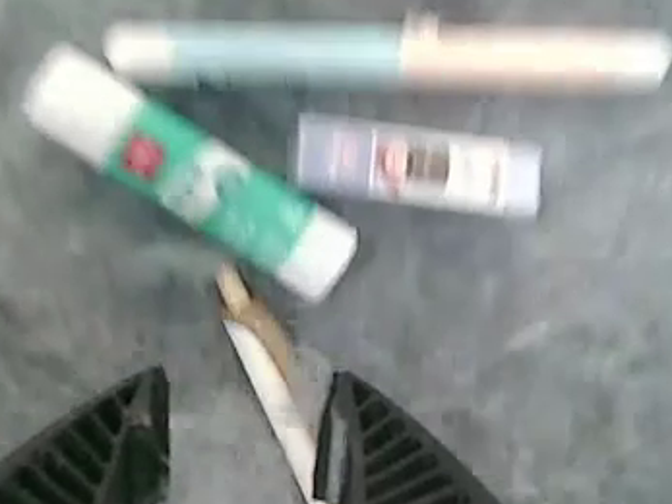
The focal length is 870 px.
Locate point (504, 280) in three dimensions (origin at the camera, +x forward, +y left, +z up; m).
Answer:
(0.225, -0.042, -0.007)

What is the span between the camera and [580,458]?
223 millimetres

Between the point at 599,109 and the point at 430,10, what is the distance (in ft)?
0.17

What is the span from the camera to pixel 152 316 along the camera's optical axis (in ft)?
0.68

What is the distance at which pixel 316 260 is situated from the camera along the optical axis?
200 mm

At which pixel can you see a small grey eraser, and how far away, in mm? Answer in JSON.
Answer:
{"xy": [417, 165], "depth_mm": 210}

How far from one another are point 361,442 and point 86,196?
4.60 inches

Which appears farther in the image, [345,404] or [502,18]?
[502,18]

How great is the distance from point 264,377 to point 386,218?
0.165 feet

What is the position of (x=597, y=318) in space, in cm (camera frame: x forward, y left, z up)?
(22.8, -6.5, -1.7)

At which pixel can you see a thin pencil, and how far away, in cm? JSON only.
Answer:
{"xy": [275, 386], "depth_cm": 20.8}

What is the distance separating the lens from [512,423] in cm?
22.1

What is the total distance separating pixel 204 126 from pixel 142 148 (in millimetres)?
24

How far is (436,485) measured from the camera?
4.32 inches

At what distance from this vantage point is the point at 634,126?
0.24m

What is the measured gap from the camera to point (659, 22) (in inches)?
9.53

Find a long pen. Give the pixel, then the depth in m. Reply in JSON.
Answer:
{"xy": [382, 55], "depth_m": 0.218}

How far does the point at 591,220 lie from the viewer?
0.758 ft

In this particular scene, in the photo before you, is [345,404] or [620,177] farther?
[620,177]
